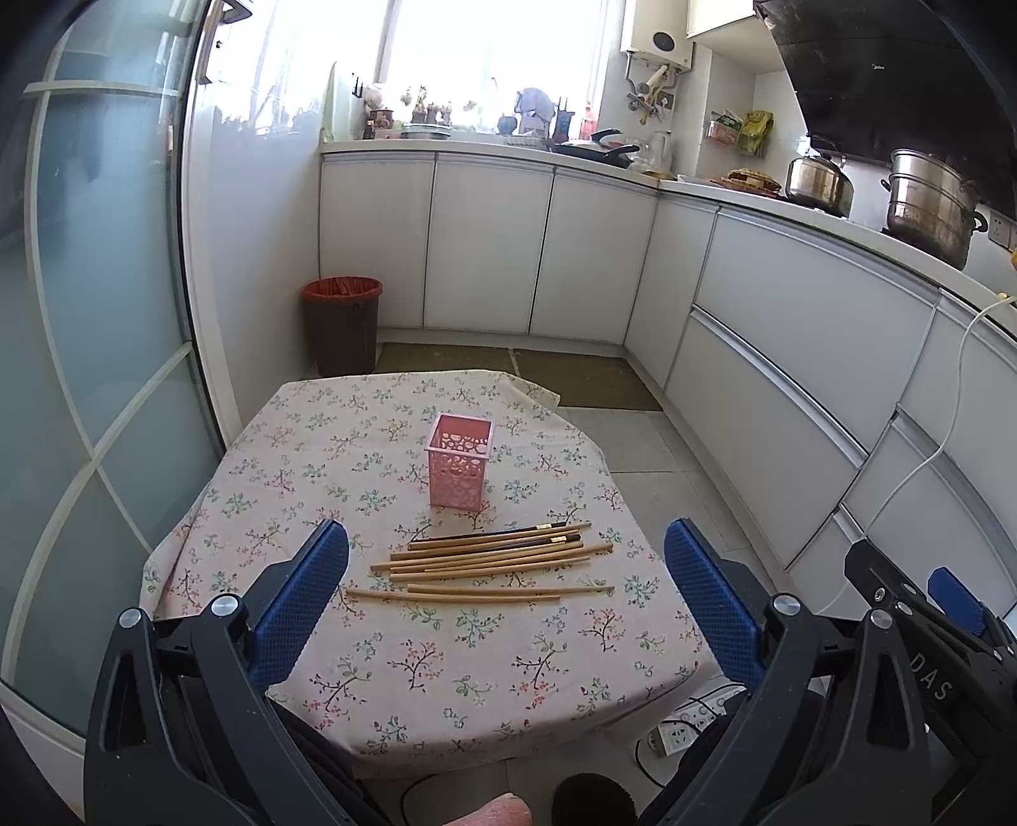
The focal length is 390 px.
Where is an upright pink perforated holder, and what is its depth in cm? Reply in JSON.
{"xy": [458, 461], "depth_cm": 46.1}
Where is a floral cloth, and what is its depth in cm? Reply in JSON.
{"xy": [356, 458], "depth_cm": 56.4}
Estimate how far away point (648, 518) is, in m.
0.90
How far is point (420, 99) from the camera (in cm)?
136.3
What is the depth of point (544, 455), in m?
0.63
